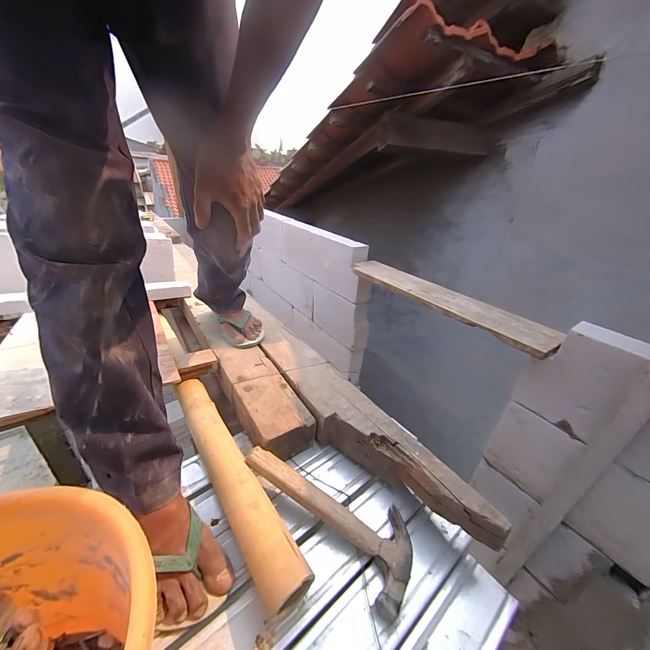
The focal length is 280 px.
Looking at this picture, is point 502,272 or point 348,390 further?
point 502,272

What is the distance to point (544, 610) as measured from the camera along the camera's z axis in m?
0.655

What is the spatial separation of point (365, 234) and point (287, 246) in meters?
0.788

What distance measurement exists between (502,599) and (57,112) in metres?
0.769

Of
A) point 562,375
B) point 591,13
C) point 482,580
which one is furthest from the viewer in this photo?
point 591,13

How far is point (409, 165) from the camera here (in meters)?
1.626

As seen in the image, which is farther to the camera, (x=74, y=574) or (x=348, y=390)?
(x=348, y=390)

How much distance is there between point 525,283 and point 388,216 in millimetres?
883

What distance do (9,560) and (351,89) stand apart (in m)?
1.396

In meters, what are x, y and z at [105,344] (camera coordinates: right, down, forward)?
(-0.250, 0.022, 0.323)

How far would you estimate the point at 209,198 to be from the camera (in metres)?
0.431

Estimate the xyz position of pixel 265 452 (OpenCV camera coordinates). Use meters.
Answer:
(-0.103, 0.221, 0.495)

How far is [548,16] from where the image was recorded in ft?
3.419

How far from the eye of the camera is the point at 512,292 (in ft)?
4.205

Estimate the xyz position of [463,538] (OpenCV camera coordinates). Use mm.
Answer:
(217, 334, 445)

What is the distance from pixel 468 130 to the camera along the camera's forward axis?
1202 mm

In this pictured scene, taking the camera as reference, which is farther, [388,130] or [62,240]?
[388,130]

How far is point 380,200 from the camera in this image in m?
1.825

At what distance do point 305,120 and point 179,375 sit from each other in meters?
1.384

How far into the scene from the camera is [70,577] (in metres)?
0.304

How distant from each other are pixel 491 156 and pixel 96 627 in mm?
1729

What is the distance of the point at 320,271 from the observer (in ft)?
3.856

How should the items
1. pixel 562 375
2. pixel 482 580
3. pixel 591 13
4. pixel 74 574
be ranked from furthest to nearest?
1. pixel 591 13
2. pixel 562 375
3. pixel 482 580
4. pixel 74 574
